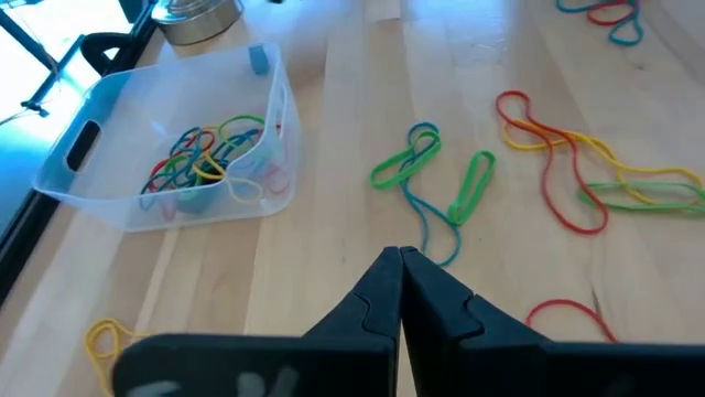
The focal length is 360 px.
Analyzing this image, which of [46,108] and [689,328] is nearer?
[689,328]

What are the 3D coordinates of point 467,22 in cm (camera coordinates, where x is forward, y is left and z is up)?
(40.9, -12.9, 20.8)

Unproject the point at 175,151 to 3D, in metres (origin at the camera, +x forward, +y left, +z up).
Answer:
(0.377, 0.191, 0.054)

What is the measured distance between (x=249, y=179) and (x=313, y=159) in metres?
0.08

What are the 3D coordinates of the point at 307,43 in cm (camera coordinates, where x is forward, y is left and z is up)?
(45.2, 6.1, 20.2)

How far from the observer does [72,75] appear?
526 mm

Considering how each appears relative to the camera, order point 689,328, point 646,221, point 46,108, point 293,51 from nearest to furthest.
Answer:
1. point 689,328
2. point 646,221
3. point 293,51
4. point 46,108

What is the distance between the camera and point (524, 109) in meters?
0.32

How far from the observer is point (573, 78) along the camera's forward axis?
329 millimetres

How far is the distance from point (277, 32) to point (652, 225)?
1.522ft

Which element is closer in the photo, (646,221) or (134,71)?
(646,221)

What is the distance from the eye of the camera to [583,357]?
34mm

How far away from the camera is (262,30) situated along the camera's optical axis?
49.5 cm

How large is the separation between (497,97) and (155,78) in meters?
0.33

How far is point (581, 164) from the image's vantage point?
27.7 centimetres

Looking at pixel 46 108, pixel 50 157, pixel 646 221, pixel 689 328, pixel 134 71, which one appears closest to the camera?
pixel 689 328

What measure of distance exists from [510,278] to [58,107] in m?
0.60

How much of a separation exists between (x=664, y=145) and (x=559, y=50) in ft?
0.46

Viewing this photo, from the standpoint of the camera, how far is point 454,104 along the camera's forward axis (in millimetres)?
341

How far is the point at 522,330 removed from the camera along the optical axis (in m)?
0.06

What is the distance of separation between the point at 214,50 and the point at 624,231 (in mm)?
508

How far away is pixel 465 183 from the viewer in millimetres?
288
